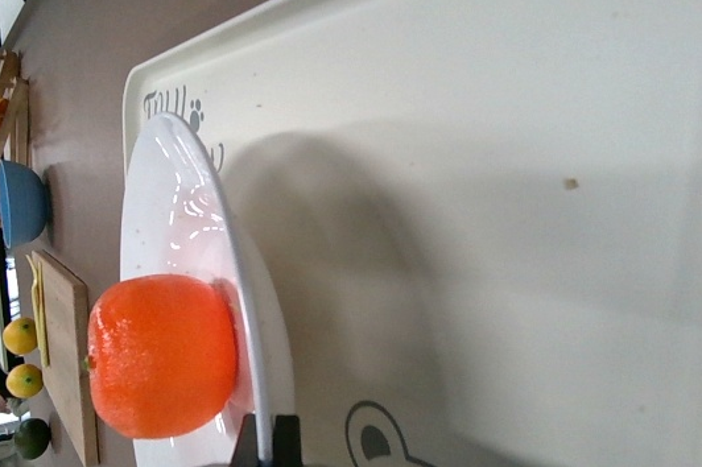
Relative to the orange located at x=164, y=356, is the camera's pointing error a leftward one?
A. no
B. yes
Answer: A
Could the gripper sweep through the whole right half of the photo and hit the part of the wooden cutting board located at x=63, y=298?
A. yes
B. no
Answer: B
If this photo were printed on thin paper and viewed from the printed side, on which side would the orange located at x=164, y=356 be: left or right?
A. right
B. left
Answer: B
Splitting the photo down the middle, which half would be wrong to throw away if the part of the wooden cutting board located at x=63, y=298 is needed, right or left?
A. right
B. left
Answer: B
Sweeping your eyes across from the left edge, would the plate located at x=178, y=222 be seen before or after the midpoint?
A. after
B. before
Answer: B
